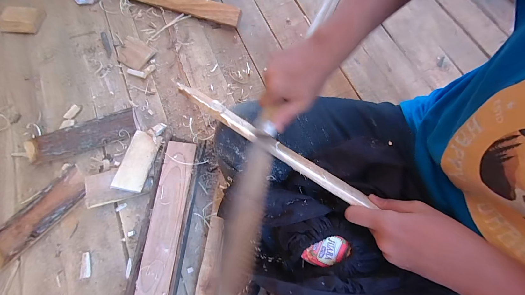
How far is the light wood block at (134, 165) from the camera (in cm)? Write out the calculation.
Edge pixels: (148, 133), (123, 190)
Physical size: about 14.2 cm
Apparent size = sqrt((148 - 123)^2 + (190 - 133)^2) = 62 px
Focal length: about 230 px
Depth = focal length * physical size / apparent size = 230 * 14.2 / 62 = 52.7 cm
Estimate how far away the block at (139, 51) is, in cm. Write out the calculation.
Edge pixels: (123, 40), (151, 58)
Physical size: about 9.3 cm
Apparent size = sqrt((151 - 123)^2 + (58 - 40)^2) = 33 px
Depth = focal length * physical size / apparent size = 230 * 9.3 / 33 = 64.8 cm
